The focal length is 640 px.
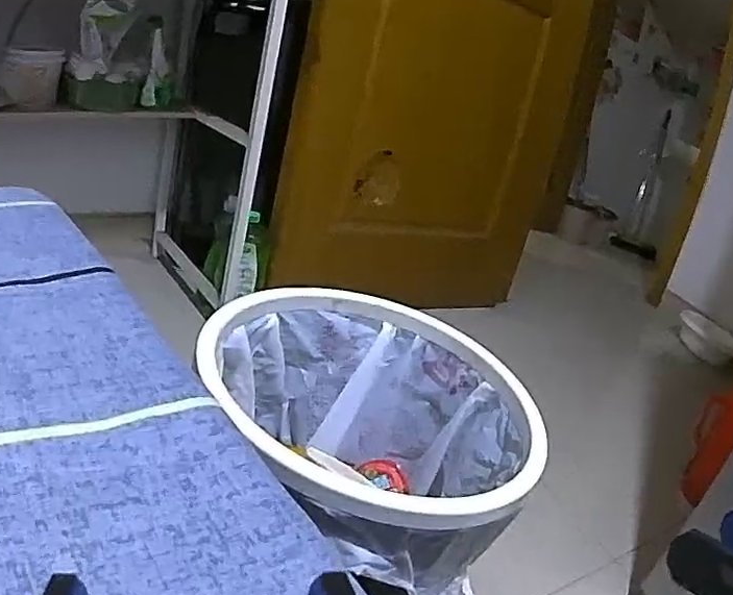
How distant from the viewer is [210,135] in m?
1.282

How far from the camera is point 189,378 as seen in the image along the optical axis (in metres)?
0.318

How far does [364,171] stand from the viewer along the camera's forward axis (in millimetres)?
1345

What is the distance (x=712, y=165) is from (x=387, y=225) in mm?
1691

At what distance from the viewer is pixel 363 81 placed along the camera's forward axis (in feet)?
4.080

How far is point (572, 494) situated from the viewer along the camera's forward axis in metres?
1.092

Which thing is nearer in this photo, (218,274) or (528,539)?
(528,539)

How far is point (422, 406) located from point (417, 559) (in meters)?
0.186

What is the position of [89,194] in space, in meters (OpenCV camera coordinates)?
(-0.624, -0.258, 1.378)

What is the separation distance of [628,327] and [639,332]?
0.048 m

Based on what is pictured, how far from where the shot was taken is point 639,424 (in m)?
1.466

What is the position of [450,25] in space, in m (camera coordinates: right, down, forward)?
(0.212, -0.592, 1.310)

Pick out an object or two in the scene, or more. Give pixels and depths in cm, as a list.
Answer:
- yellow wooden door (443, 19): 129.2 cm

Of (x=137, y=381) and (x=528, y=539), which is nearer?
(x=137, y=381)

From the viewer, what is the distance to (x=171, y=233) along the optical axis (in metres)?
1.459

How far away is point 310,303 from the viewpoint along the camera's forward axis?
506 millimetres

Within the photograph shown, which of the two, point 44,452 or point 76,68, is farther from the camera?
point 76,68

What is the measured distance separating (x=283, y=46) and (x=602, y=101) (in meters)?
2.407
